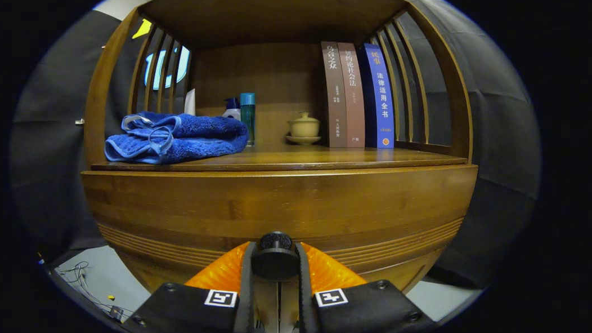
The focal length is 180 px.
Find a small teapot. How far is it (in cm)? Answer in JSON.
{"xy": [304, 125], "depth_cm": 39.5}
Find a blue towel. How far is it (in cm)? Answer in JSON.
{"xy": [169, 144], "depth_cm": 15.2}
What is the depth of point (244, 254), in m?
0.11
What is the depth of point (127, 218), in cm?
14.7
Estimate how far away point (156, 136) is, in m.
0.17
